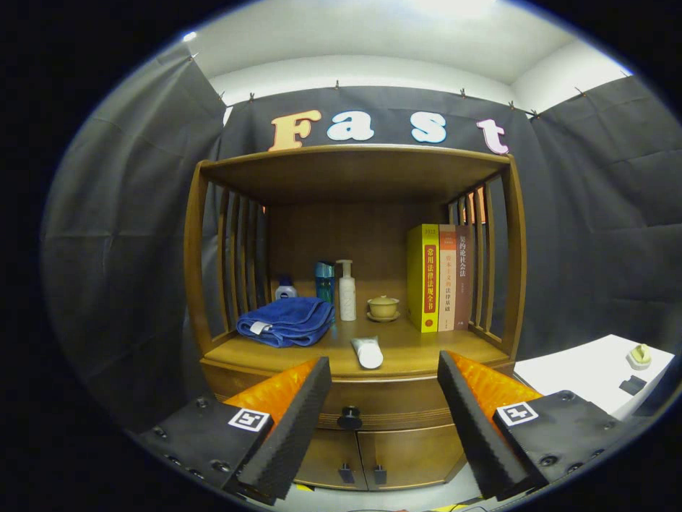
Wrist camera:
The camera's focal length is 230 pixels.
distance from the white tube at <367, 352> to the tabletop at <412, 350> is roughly 11.0 centimetres
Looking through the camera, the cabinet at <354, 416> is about 26.7 centimetres away.
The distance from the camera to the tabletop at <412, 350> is 37.6 centimetres.
